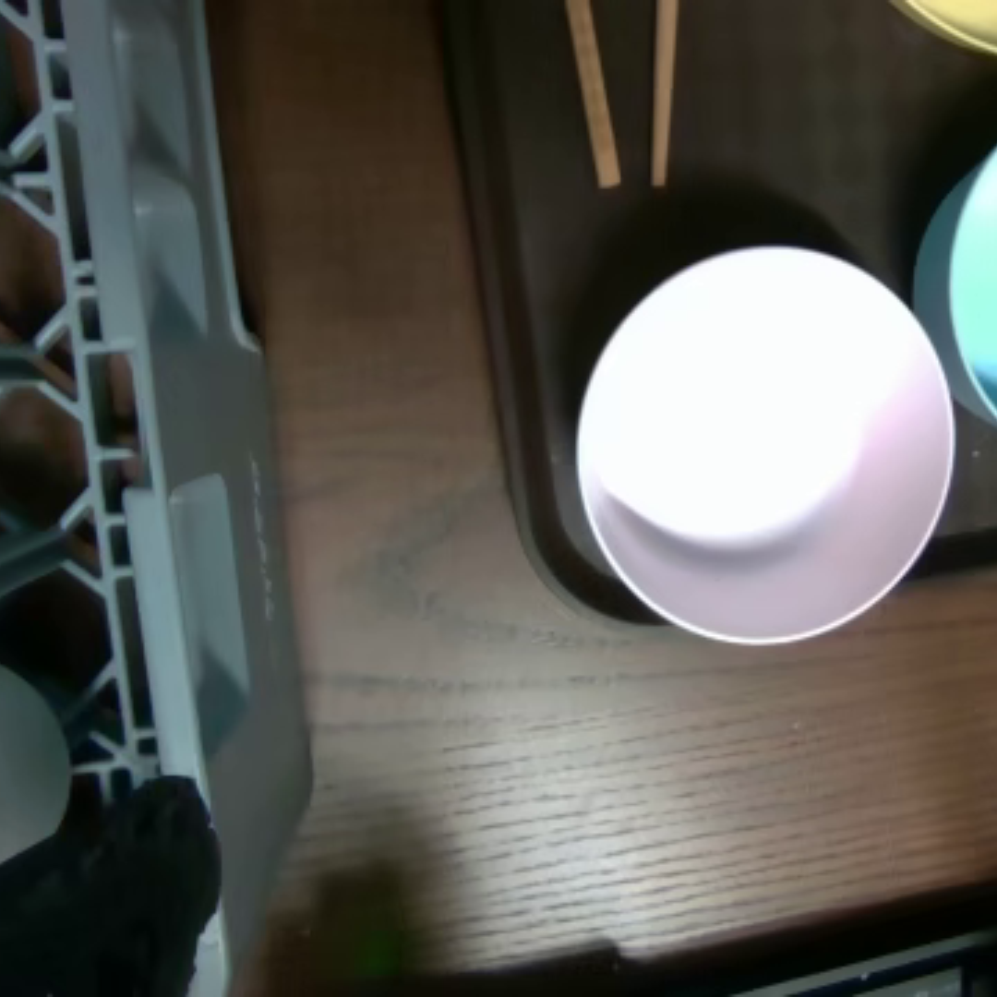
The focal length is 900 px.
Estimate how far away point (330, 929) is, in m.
0.313
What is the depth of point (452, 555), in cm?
30.4
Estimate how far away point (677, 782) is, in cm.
33.2
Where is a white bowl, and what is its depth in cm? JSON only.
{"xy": [765, 430], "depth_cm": 31.3}
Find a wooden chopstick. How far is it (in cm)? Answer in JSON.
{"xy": [594, 87], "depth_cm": 29.0}
